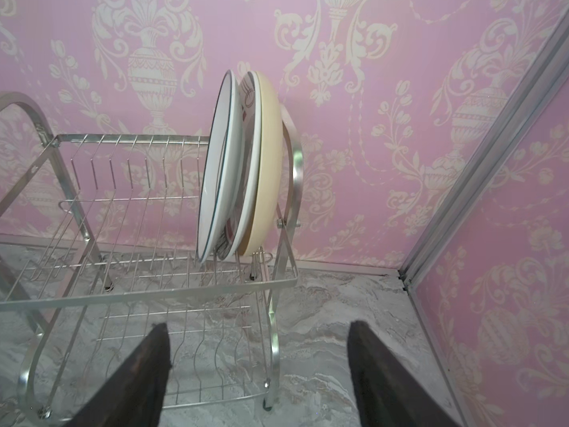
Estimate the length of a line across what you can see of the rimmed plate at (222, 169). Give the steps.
Real size ≈ 14.7 cm
Edge pixels: (210, 253), (236, 81)
Apparent size = sqrt((236 - 210)^2 + (253 - 81)^2) = 174 px
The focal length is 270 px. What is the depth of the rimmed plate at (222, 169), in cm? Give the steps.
Distance from the camera = focal length * real size / apparent size = 270 * 14.7 / 174 = 22.8 cm
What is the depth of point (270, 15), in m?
0.39
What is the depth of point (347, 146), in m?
0.51
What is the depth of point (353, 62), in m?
0.42
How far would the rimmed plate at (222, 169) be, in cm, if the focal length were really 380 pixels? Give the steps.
Distance from the camera = focal length * real size / apparent size = 380 * 14.7 / 174 = 32.1 cm
